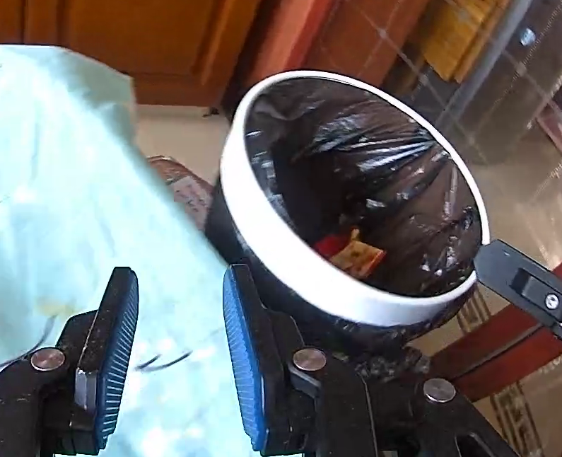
Point (530, 279) has a depth from the camera of 16.0 cm.
From where the picture was taken, point (466, 51) is about 94.4 cm away.
Point (30, 337) and point (466, 51) are 107.2 cm apart.
The depth gap between point (253, 378) and the farther point (196, 321) is 12.4 cm.
The image puts point (37, 182) at a depth of 21.1 cm.
Comparing how far point (30, 337) and point (165, 61) are from the camera, the nearer is point (30, 337).
